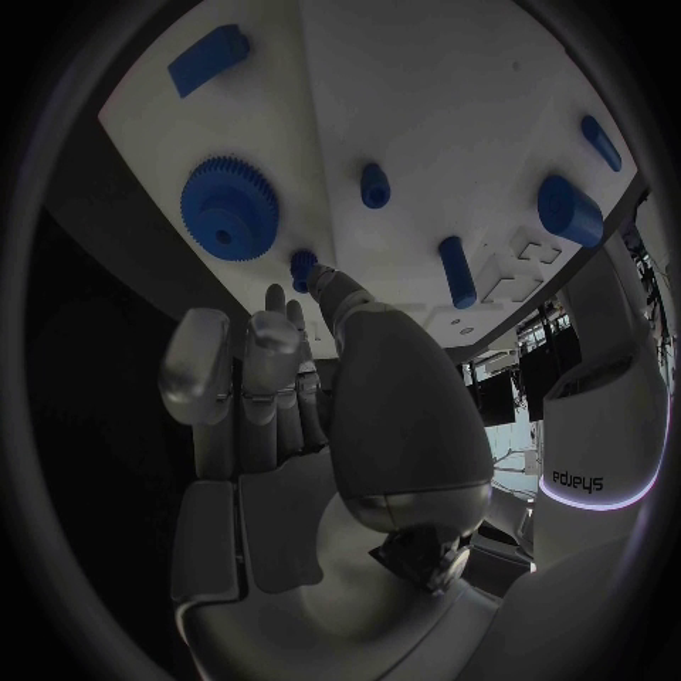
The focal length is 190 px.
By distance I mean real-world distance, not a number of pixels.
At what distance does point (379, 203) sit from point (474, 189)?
0.059 m

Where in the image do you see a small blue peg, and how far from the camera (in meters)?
(301, 263), 0.132 meters

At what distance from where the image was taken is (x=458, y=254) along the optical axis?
0.333 feet

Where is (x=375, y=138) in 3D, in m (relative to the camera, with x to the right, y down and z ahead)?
(0.017, -0.068, 0.062)

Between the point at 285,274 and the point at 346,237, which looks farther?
the point at 285,274

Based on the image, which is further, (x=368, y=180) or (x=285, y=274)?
(x=285, y=274)

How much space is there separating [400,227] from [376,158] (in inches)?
1.62

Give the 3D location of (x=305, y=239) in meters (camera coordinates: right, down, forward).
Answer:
(-0.021, -0.058, 0.127)

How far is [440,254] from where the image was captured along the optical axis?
0.379 ft

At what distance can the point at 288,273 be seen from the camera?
157 millimetres

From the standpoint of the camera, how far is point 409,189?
82mm

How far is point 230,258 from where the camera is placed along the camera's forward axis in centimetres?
11.0

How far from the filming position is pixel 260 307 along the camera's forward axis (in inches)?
7.93

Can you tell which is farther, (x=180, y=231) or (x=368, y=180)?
(x=180, y=231)

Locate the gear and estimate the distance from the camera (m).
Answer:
(226,203), 0.078 m

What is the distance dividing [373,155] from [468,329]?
0.271 m

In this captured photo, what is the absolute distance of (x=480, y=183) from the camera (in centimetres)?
7.1

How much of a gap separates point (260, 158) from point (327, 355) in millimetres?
303

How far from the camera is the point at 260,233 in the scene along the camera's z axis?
10.2 cm
